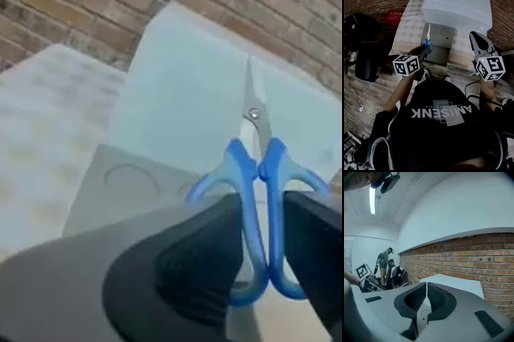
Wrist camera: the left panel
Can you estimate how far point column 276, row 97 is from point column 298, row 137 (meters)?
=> ~0.10 meters
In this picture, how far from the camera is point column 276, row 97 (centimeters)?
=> The camera is 35 centimeters from point column 276, row 97.
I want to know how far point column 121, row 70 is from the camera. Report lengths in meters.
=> Somewhere near 0.69 meters.
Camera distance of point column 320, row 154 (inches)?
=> I'd estimate 17 inches.
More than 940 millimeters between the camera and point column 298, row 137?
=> no
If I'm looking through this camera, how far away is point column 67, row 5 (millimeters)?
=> Looks like 572 millimeters.
